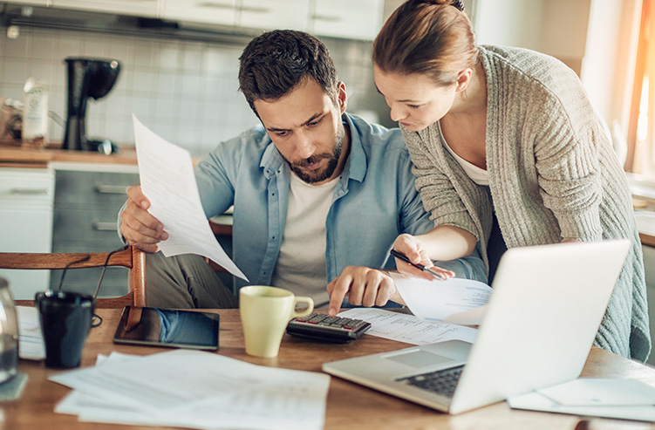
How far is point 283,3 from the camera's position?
3227 millimetres

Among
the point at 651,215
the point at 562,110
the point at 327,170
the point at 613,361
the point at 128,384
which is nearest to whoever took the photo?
the point at 128,384

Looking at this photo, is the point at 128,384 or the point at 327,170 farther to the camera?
the point at 327,170

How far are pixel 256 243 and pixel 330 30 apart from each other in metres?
1.95

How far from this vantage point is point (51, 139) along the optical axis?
3.24 metres

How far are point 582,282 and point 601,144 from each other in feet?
2.48

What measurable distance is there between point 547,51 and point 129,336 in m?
2.99

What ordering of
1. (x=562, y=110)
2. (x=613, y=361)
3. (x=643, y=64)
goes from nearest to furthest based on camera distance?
(x=613, y=361), (x=562, y=110), (x=643, y=64)

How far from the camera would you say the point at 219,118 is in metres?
3.52

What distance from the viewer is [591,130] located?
1.35 metres

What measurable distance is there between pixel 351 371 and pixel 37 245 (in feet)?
7.37

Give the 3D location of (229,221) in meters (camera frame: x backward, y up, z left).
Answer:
(-2.29, -0.02, 0.34)

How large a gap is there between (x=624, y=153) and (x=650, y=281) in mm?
1057

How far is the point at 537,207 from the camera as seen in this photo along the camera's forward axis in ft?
4.63

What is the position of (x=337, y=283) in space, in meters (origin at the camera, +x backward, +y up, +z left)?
(-1.12, -0.12, -0.02)

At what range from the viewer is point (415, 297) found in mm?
1069

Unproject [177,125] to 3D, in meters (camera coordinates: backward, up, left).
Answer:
(-3.47, 0.48, 0.80)

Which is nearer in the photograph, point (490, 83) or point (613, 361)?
point (613, 361)

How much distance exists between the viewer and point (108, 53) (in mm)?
3301

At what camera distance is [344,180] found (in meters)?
1.63

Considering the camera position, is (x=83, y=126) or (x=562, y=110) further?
(x=83, y=126)

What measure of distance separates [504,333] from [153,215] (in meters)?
0.73

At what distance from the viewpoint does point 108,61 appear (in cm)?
288
